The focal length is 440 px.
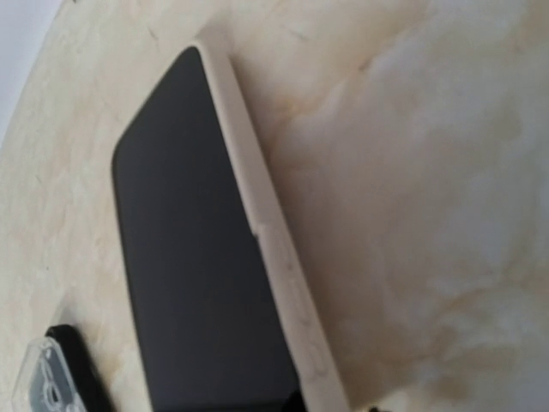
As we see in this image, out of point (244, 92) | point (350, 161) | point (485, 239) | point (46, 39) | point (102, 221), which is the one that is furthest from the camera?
point (46, 39)

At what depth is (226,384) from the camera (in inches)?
4.30

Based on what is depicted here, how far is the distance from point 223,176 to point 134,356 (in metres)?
0.11

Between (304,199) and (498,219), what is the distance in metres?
0.06

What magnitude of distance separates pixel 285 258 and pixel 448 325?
42mm

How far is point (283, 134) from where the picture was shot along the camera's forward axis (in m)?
0.13

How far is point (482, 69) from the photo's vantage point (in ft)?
0.31

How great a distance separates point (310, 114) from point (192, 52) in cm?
4.7

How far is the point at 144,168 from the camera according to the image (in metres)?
0.15

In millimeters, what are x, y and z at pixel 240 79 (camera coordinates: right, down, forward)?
(-10, -44, 147)

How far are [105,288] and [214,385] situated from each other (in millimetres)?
107

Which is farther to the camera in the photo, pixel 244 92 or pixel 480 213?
pixel 244 92

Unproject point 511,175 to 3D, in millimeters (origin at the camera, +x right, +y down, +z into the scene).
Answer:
(54, -7, 91)

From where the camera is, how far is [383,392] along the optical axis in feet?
0.35

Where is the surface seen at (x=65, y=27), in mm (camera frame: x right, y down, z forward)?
(-131, -115, 254)

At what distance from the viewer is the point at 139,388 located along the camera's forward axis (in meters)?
0.18

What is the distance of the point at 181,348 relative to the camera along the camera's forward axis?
0.13m

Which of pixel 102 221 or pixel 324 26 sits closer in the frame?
pixel 324 26

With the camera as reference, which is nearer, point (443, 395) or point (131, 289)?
point (443, 395)

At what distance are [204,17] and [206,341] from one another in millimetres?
119

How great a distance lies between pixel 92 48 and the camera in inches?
8.82

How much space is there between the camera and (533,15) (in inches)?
3.43

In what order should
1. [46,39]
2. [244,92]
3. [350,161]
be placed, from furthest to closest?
[46,39], [244,92], [350,161]
